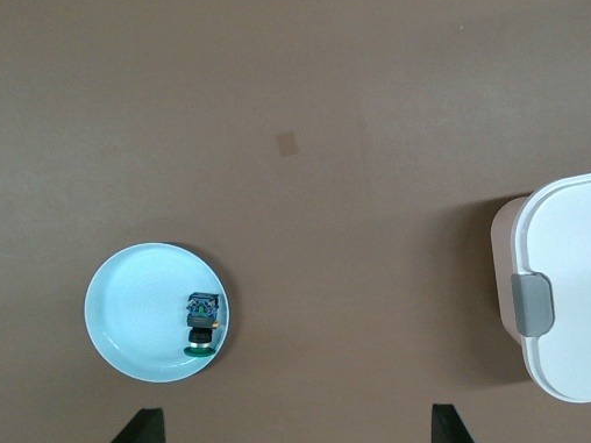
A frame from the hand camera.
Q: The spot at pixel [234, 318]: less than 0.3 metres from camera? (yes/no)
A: No
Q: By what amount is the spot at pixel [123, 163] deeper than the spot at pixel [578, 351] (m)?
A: 0.168 metres
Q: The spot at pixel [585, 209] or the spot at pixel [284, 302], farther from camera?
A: The spot at pixel [284, 302]
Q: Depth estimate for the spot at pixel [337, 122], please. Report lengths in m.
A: 0.577 metres
